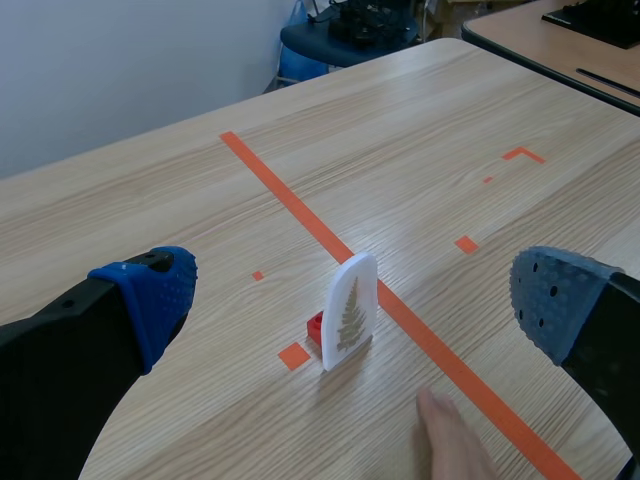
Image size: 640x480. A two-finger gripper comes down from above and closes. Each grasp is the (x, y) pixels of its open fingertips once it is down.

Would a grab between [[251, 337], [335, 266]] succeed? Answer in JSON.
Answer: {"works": false, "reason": "slips"}

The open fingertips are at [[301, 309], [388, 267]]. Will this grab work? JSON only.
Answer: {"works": true}

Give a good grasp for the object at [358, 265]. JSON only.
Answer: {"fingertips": [[307, 333], [391, 260]]}

